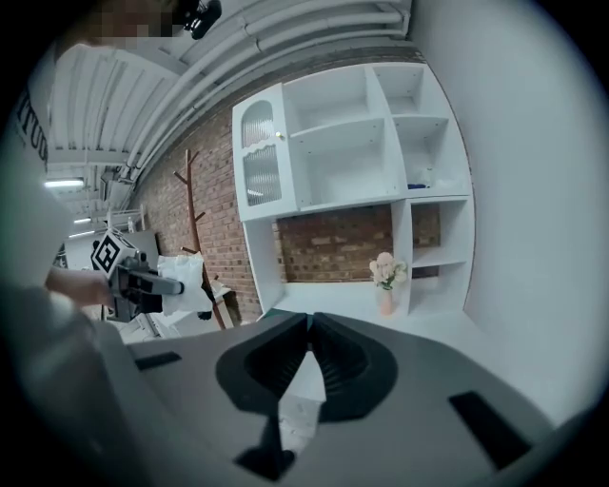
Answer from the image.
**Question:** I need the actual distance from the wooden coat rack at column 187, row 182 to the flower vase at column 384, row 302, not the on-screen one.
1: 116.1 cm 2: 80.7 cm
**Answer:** 1

